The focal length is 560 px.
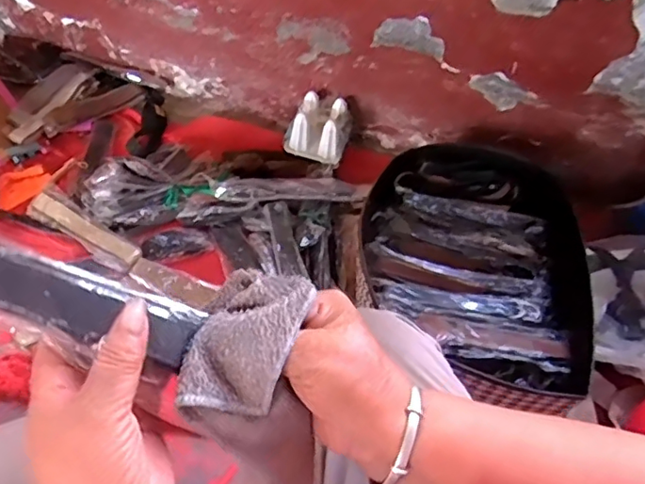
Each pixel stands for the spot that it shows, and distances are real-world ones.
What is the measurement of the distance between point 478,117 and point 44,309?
1.056 m

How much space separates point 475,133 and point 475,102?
0.082 meters

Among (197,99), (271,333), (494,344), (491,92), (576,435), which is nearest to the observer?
(271,333)

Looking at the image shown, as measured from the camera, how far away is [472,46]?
3.500 feet

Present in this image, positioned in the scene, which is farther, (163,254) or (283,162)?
(283,162)

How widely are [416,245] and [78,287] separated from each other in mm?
757

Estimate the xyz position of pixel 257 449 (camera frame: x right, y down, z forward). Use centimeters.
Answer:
(-3.7, 11.7, 31.7)

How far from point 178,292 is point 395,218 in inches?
15.86

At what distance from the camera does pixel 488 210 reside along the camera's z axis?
3.372 ft

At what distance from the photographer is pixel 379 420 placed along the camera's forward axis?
29.4 cm

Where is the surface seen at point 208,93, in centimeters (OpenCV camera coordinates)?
(-27.3, -35.5, 132.9)

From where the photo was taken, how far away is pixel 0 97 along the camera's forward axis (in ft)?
3.772

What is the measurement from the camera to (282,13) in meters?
1.132

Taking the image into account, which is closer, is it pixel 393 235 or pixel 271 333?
pixel 271 333

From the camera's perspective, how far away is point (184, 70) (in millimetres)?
1295

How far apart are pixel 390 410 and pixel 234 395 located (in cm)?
8.3

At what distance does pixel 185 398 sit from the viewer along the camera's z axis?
0.930 feet

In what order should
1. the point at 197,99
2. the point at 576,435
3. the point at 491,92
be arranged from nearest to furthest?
the point at 576,435 → the point at 491,92 → the point at 197,99

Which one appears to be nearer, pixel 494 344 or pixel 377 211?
pixel 494 344

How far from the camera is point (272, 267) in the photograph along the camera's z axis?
104.1 centimetres

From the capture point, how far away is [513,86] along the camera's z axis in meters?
1.108

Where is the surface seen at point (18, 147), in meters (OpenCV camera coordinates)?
(-0.634, -0.197, 1.127)

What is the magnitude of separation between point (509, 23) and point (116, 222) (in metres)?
0.802
